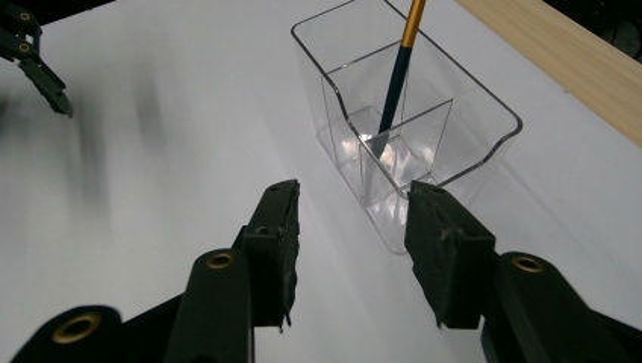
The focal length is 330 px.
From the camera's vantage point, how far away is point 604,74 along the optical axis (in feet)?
1.060

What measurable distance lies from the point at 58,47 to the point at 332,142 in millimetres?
391

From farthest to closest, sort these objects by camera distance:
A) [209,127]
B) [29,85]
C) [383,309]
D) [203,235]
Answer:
[29,85], [209,127], [203,235], [383,309]

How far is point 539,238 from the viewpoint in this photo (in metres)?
0.220

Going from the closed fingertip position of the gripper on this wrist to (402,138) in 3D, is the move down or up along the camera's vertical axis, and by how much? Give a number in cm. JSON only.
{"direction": "up", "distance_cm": 3.4}

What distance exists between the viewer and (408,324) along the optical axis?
8.01 inches

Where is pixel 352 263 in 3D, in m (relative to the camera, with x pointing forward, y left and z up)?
(0.226, -0.022, -0.056)

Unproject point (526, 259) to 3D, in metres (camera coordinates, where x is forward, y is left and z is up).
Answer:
(0.067, -0.042, -0.016)

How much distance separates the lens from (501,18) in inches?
14.64

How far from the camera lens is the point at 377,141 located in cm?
17.9

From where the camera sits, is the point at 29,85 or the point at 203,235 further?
the point at 29,85

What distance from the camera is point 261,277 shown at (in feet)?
0.249

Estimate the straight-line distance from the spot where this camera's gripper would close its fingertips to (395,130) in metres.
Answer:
0.083

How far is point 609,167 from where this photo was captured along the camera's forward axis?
241 millimetres

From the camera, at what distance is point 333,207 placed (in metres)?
0.249

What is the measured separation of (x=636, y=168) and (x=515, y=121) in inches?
6.71

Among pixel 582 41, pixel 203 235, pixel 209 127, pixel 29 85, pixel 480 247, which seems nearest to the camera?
pixel 480 247

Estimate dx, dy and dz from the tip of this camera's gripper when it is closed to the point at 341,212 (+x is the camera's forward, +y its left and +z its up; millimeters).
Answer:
(134, -7, -14)

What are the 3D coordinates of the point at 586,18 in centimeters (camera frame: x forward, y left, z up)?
(119.9, -98.1, 60.2)

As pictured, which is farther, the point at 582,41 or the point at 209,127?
the point at 582,41

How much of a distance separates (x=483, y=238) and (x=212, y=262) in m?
0.058

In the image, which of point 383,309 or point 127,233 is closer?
point 383,309

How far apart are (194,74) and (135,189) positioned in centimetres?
13.7

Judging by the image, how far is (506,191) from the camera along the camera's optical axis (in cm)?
23.9

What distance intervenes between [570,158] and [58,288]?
1.315ft

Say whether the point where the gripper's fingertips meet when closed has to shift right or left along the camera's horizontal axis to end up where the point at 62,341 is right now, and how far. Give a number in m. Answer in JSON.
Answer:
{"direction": "left", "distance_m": 0.051}

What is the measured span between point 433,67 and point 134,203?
25.2 cm
